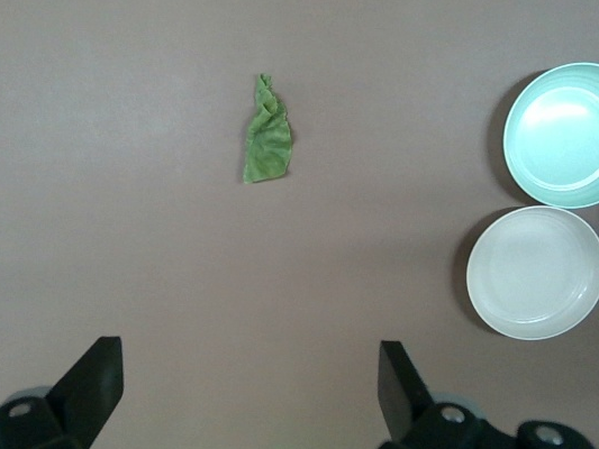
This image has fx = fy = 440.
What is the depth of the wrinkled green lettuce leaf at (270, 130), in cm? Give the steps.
True size ≈ 5.8 cm
Opposite edges: (248, 128), (289, 132)
Apparent size = sqrt((289 - 248)^2 + (132 - 128)^2) = 41 px
Distance = focal length * true size / apparent size = 440 * 5.8 / 41 = 62.2 cm
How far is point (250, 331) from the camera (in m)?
0.657
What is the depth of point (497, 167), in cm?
62.1
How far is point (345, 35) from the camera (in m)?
0.600
